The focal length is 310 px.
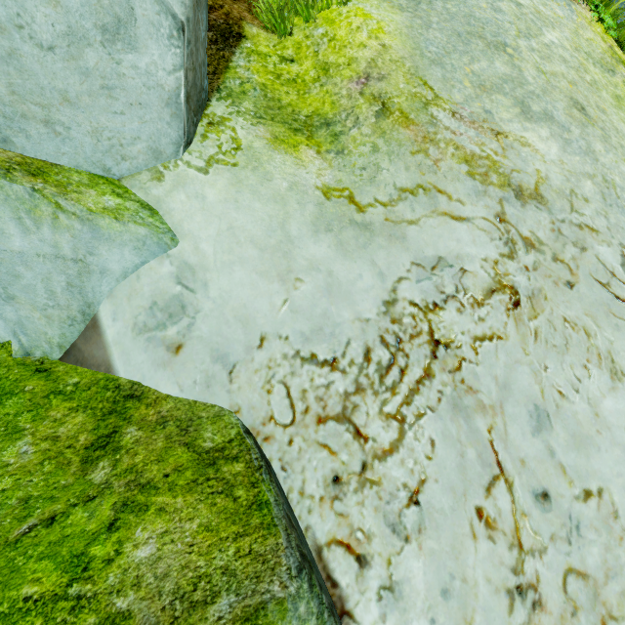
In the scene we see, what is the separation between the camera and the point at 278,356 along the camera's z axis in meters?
1.86

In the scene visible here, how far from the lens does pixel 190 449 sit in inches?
60.0

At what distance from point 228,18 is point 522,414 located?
3.70 m

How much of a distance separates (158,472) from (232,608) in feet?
2.03

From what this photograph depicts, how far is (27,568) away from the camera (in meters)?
1.13

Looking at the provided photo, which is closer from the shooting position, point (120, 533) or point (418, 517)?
point (120, 533)

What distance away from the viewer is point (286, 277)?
1.97 meters

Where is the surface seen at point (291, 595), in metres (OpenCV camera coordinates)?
(-0.08, 1.09, 1.21)

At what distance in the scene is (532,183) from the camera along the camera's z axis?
2439 mm

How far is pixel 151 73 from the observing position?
67.8 inches

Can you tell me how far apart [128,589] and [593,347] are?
2.86 m

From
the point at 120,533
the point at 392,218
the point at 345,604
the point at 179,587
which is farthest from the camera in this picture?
the point at 392,218

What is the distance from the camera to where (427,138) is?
2.41 m

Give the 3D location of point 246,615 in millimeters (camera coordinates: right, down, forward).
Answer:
(-233, 1073, 1105)

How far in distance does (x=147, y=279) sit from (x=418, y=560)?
7.11 feet

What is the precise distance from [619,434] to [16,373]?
3599 mm

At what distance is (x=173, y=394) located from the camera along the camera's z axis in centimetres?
173

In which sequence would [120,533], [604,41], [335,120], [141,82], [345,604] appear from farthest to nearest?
[604,41], [335,120], [141,82], [345,604], [120,533]

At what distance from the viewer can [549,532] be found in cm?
185

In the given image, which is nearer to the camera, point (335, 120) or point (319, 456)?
point (319, 456)

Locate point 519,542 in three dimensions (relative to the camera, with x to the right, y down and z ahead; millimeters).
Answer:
(1188, 1322, 1797)

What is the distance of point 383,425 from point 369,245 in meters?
1.17
